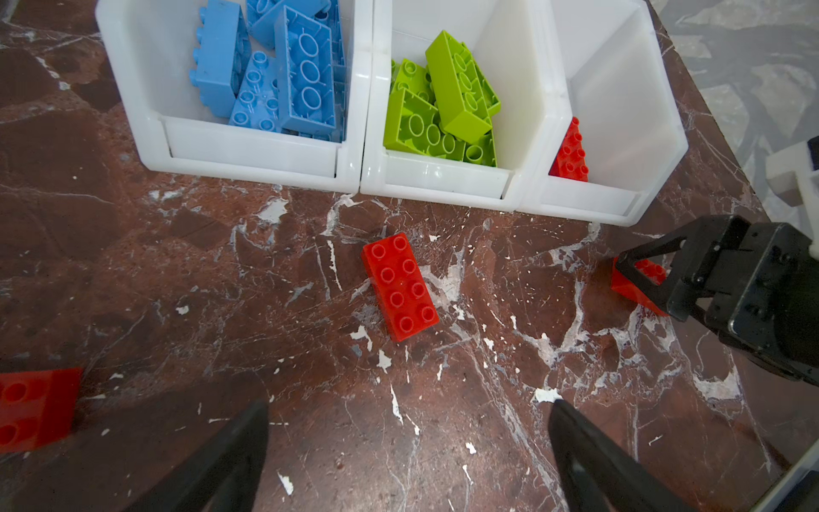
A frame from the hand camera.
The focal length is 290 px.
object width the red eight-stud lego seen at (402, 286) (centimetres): 3.3
